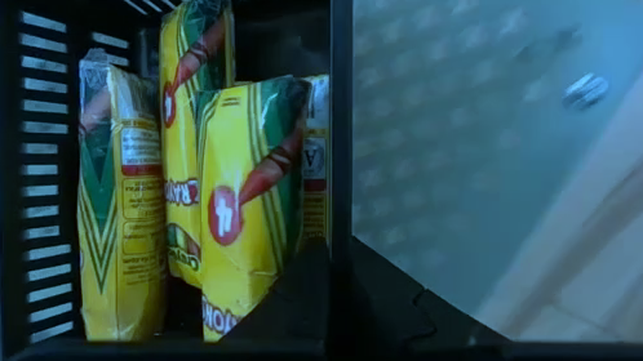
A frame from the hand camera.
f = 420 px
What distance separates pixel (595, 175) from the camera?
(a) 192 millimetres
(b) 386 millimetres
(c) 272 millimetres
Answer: c
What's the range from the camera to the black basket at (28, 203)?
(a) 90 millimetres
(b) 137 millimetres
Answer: b
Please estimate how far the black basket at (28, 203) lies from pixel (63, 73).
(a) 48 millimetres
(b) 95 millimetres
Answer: a
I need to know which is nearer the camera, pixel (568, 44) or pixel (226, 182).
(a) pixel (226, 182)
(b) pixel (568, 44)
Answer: a
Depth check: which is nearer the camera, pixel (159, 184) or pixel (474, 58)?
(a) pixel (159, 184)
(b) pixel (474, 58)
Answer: a
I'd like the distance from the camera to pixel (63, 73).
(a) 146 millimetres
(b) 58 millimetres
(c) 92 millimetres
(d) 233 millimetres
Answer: a
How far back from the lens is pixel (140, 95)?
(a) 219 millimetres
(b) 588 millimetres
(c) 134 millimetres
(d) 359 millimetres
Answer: c
